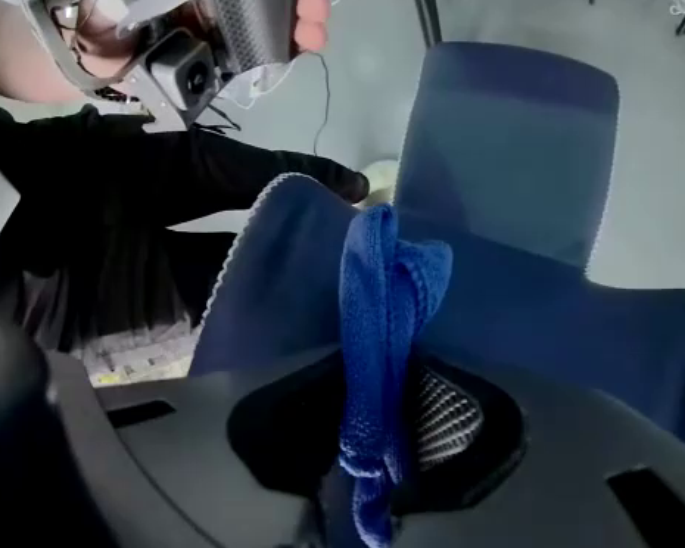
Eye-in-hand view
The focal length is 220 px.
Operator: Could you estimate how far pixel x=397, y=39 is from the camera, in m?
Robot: About 0.601m.
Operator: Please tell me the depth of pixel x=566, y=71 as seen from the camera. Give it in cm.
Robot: 15.5cm, roughly.
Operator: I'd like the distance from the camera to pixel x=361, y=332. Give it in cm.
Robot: Estimated at 10.1cm.
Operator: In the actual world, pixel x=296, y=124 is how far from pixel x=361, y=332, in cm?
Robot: I'd say 122.1cm.
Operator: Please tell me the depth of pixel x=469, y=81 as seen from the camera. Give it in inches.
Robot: The depth is 10.2in.
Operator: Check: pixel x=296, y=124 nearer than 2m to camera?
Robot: Yes.
